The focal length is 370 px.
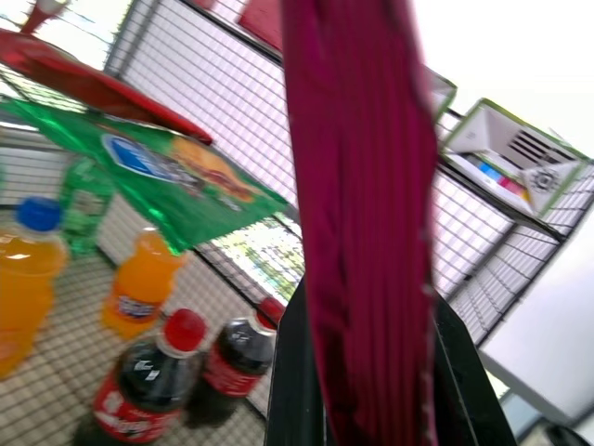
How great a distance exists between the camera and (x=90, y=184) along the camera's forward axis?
458 millimetres

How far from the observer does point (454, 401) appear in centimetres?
6.1

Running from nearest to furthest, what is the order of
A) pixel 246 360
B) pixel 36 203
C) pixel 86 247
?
1. pixel 36 203
2. pixel 246 360
3. pixel 86 247

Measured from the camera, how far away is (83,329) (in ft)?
1.371

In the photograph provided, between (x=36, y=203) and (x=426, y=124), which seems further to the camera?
(x=36, y=203)

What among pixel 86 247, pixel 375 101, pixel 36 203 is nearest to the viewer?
pixel 375 101

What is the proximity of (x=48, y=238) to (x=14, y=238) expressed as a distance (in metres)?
0.025

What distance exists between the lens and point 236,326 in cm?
38.3

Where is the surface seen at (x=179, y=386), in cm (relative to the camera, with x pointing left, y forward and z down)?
(9.6, 31.1, 14.0)

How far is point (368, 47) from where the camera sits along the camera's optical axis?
0.054 meters

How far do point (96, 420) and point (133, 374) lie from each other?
7.2cm

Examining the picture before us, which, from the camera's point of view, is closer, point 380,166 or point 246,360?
point 380,166

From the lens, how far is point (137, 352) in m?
0.304

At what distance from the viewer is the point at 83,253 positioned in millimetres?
514

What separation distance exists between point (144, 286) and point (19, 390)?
14.5cm

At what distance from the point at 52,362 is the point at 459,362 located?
0.421 metres

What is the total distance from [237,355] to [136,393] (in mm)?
107

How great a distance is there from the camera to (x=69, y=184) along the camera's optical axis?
449mm

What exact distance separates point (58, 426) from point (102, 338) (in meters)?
0.116

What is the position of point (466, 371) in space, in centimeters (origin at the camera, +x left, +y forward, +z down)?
(-3.1, 6.5, 2.7)

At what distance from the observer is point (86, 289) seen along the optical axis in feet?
1.537

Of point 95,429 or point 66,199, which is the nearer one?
point 95,429

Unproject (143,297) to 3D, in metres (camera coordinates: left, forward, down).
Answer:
(0.177, 0.433, 0.090)
